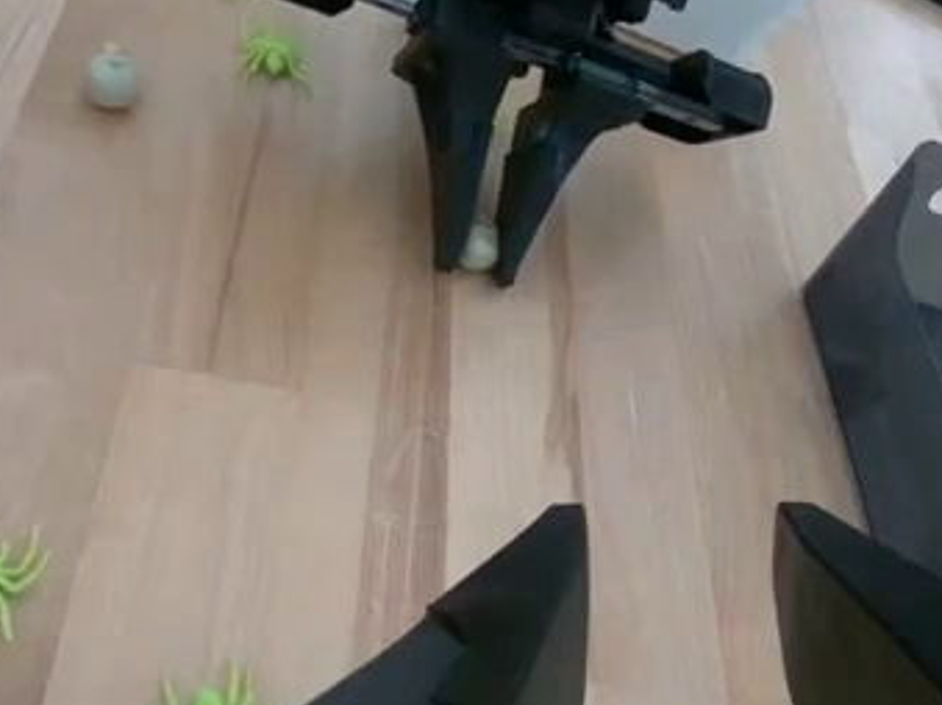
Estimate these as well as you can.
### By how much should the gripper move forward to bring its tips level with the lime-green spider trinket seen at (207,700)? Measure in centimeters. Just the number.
7.9

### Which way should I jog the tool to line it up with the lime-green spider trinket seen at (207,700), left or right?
left

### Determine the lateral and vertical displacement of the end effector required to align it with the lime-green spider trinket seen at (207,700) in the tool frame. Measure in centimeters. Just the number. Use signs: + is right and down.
(-10.3, 9.2)

